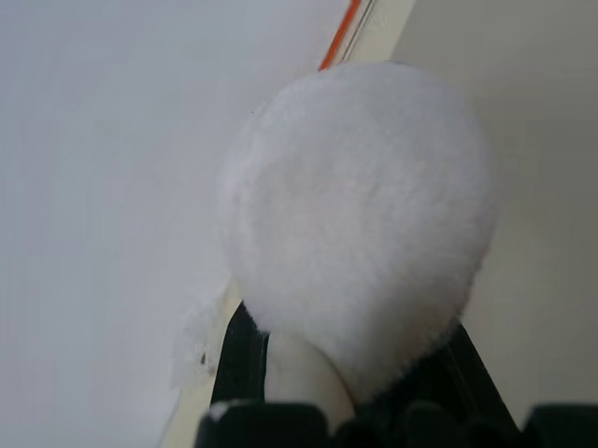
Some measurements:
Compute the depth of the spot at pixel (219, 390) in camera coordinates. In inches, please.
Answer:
Maybe 2.8 inches.
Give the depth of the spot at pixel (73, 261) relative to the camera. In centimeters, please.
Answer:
Maybe 55.0 centimeters.
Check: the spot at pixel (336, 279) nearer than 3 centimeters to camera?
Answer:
no
